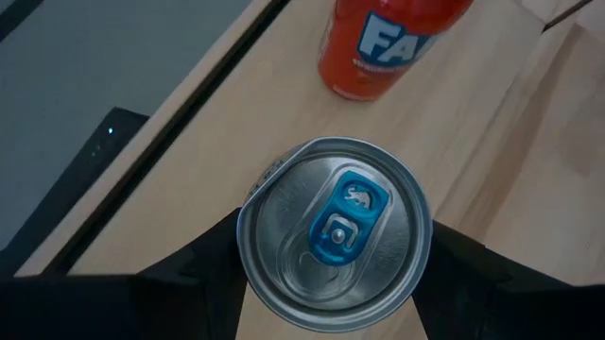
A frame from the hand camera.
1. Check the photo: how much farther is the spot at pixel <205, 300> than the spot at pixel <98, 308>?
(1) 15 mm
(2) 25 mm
2
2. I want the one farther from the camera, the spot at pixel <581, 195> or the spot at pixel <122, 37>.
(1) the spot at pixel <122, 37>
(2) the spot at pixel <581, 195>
1
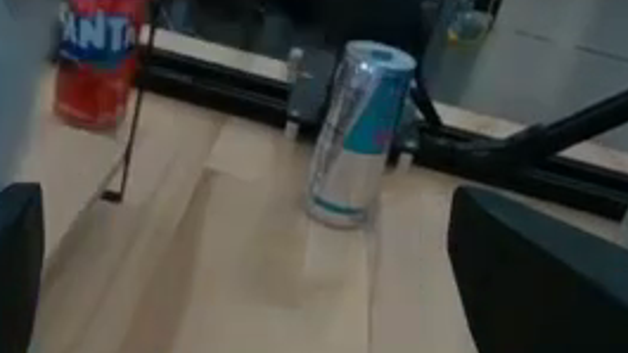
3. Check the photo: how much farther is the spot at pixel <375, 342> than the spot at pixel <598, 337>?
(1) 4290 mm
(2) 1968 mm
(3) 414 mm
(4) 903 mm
3
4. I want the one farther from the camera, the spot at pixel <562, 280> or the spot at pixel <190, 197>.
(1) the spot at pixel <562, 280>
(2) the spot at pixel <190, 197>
2
